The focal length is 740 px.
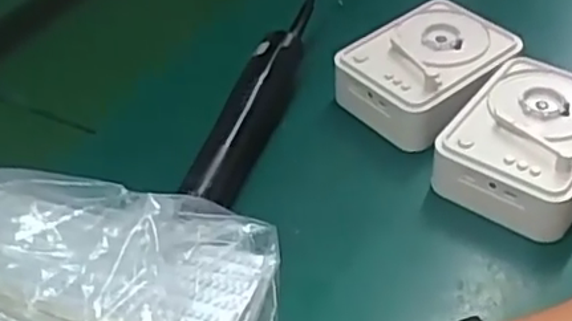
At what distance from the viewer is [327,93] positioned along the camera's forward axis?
2.011ft

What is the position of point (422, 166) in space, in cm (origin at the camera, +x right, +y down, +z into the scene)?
(10.0, 0.4, 54.6)

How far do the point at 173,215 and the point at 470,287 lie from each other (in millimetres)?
193

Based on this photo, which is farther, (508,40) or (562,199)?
(508,40)

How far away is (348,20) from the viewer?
692 mm

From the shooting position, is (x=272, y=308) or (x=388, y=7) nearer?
(x=272, y=308)

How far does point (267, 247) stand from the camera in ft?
1.580

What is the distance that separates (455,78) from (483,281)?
0.508 feet

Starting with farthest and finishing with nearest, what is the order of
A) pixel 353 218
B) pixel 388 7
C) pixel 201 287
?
pixel 388 7, pixel 353 218, pixel 201 287

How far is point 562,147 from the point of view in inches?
19.47

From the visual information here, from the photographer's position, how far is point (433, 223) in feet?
1.694

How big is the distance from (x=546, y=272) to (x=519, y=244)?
0.024m

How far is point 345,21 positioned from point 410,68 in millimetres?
147

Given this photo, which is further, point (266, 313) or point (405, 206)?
point (405, 206)

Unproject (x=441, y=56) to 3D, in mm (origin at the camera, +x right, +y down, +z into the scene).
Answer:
(119, -80, 566)

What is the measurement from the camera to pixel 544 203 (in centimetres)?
46.6

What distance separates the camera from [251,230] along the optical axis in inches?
18.79

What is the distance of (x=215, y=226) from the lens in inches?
18.80

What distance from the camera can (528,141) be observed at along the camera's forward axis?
1.633ft

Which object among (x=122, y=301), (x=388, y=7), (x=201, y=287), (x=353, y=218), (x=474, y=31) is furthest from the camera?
(x=388, y=7)

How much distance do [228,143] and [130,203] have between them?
3.38 inches

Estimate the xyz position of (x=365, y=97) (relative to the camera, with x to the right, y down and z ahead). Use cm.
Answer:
(6.1, -4.8, 56.6)

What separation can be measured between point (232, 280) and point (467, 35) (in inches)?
10.63
